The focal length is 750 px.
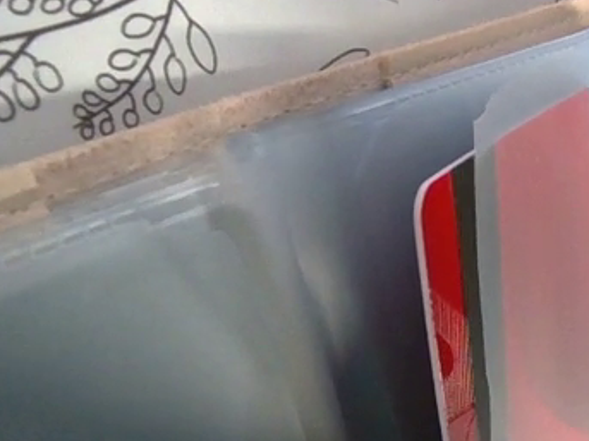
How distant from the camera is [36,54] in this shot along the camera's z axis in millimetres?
69

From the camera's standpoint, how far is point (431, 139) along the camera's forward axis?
0.096 meters

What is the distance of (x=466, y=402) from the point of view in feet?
0.302

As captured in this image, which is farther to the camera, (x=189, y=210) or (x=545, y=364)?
(x=545, y=364)

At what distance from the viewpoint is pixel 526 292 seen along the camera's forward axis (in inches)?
3.92

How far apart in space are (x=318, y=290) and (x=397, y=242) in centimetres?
1.4

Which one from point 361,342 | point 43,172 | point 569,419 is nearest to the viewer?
point 43,172

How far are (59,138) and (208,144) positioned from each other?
14 millimetres

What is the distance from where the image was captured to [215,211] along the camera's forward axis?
7.7cm

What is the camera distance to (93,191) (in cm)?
7.1

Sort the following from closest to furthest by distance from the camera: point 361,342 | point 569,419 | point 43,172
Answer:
1. point 43,172
2. point 361,342
3. point 569,419

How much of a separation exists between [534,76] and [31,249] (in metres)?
0.070

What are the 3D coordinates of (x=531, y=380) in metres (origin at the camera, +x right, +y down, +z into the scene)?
(0.034, 0.023, 0.102)

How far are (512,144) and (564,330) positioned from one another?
3.1 centimetres

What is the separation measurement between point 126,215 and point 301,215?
20 millimetres

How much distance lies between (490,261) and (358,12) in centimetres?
3.5

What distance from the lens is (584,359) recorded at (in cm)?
11.1

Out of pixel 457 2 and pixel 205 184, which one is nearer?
pixel 205 184

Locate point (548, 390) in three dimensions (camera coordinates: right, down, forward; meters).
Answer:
(0.038, 0.025, 0.105)

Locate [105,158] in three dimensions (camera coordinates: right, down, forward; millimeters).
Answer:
(-16, -5, 72)

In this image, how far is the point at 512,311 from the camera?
98 millimetres

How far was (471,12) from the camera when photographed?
103mm

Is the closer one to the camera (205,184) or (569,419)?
(205,184)
